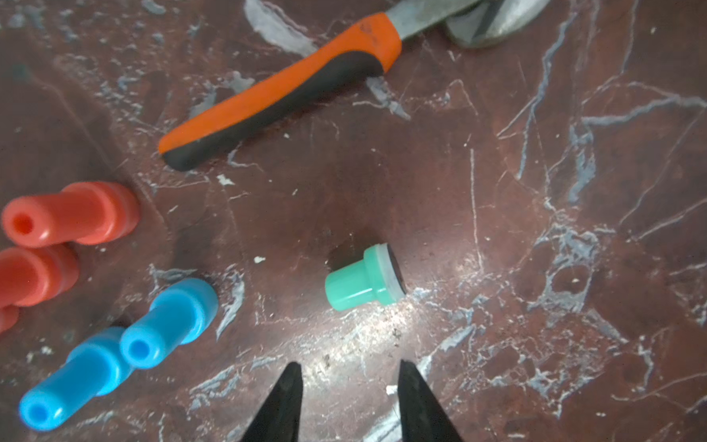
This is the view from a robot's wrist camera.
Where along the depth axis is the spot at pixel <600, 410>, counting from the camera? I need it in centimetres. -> 16.0 centimetres
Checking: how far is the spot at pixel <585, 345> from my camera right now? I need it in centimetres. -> 15.3 centimetres
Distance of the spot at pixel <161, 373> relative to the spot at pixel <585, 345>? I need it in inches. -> 9.3 inches
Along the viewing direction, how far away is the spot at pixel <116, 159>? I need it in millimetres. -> 127 millimetres
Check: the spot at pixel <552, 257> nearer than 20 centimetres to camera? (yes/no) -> yes
